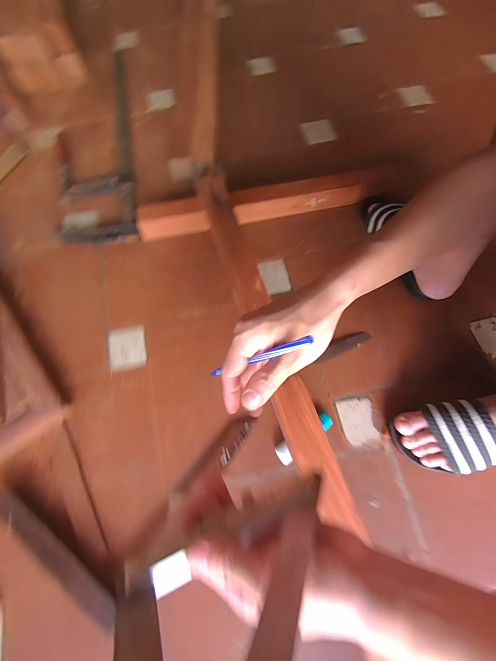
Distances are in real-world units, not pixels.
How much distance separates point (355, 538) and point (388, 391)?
0.319 m

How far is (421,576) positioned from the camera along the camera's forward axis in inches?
8.28

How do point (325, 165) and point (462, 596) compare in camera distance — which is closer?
point (462, 596)

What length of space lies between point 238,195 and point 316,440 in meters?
0.476

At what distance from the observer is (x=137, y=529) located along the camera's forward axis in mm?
409

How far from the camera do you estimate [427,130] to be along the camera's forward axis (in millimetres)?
787

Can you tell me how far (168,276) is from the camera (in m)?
0.571

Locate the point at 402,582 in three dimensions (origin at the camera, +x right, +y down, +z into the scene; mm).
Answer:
(110, 179, 199)

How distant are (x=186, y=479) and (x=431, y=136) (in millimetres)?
1064

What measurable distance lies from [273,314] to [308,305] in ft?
0.102

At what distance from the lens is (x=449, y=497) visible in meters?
0.439

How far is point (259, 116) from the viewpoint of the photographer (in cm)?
95.5

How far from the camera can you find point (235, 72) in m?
0.760

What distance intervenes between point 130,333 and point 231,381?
0.345m

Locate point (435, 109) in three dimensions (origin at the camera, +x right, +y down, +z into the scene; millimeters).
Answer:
(511, -604, 764)

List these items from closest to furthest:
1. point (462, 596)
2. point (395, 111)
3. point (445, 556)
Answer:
point (462, 596) → point (445, 556) → point (395, 111)

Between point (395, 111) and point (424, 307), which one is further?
point (395, 111)

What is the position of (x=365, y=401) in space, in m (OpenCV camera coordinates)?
(0.205, 0.124, 0.487)

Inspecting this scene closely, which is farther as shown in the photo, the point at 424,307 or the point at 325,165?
the point at 325,165

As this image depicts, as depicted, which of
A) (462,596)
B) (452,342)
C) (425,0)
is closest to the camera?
(462,596)

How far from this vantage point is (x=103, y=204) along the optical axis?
627 mm

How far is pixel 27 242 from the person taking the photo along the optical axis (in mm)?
580

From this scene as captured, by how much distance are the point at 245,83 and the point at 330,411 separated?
0.923m
